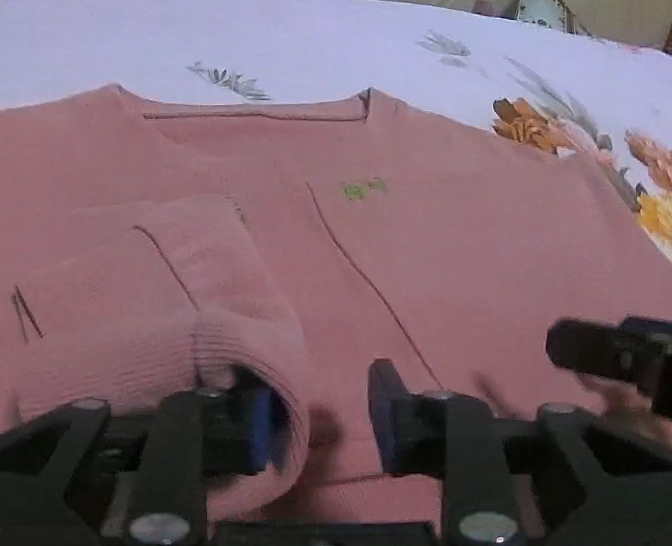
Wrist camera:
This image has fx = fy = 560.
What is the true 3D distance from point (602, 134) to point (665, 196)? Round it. 9 cm.
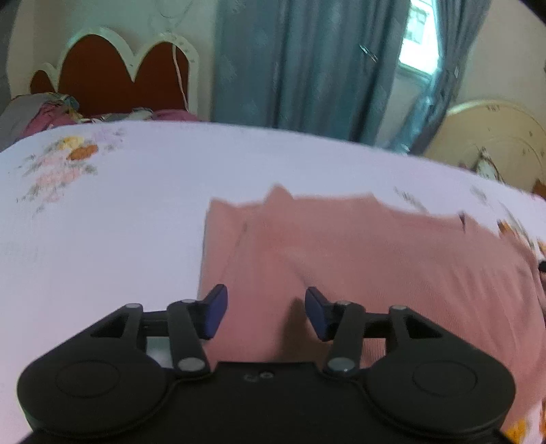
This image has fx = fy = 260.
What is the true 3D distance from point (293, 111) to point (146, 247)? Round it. 117 cm.
